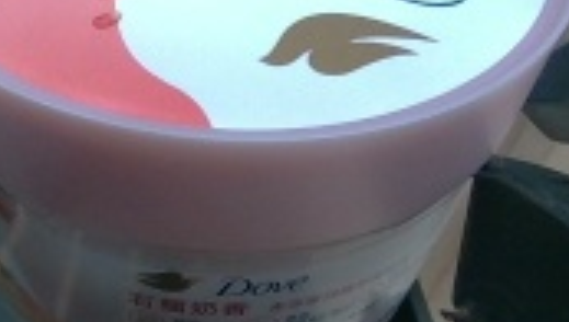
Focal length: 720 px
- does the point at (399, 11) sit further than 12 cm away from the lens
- No
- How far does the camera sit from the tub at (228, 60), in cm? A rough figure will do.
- 7 cm
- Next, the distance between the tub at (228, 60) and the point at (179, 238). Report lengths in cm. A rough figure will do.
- 2 cm
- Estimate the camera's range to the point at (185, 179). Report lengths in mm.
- 66 mm
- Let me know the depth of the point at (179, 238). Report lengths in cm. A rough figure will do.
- 7 cm
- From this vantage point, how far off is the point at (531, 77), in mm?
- 80 mm
